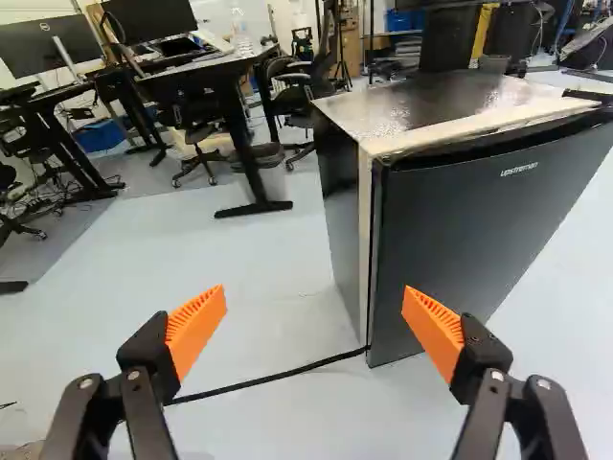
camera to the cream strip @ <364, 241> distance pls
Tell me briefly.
The cream strip @ <364, 241> has a depth from the camera of 46.7 cm.
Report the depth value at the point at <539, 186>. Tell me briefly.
Seen from the camera, the point at <539, 186> lies at a depth of 40.1 cm.
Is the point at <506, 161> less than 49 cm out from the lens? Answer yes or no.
yes
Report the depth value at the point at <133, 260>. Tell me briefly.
The distance from the camera to the point at <133, 260> is 146.1 cm.
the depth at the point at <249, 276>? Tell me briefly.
The camera is separated from the point at <249, 276> by 122.6 cm.
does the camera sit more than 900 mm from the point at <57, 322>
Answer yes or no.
yes
